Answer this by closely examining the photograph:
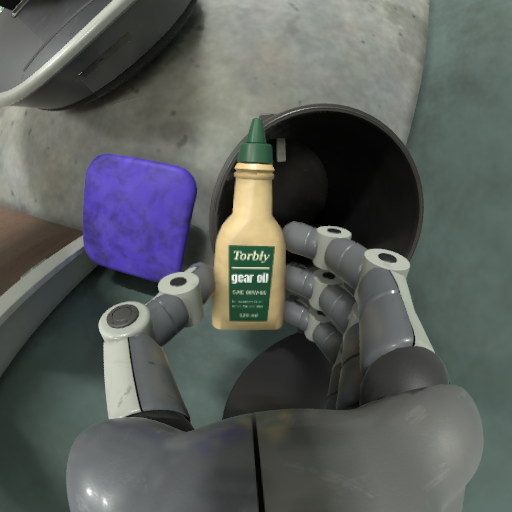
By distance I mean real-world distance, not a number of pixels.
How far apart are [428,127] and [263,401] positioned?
0.688m

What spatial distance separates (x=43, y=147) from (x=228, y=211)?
0.672m

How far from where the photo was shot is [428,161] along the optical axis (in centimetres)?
39.6

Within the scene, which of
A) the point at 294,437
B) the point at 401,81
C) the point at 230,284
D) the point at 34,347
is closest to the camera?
the point at 294,437

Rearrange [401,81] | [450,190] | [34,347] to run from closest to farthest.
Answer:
[34,347] < [450,190] < [401,81]

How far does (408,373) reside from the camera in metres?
0.036

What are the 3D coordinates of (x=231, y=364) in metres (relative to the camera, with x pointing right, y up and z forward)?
(-0.053, -0.236, 0.439)

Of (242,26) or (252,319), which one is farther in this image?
(242,26)

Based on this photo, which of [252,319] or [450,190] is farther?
[450,190]

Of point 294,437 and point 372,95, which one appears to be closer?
point 294,437

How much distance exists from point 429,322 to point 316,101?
55.8 centimetres

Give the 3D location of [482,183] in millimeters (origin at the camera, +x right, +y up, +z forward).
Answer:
(432, 138, 245)

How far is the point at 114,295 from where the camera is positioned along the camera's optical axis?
0.495m

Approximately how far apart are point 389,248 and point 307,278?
20.3 centimetres

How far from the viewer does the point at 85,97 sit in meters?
0.305

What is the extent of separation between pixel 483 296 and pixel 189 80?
2.456 ft

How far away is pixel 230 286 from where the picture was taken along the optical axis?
144mm

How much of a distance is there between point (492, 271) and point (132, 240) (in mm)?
693

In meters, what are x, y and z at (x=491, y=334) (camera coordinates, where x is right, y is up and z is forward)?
(0.375, -0.125, 0.190)

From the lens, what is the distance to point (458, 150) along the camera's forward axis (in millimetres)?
300

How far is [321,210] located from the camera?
1.731 feet

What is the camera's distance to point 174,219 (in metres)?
0.409

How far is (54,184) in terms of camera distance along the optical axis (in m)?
0.455
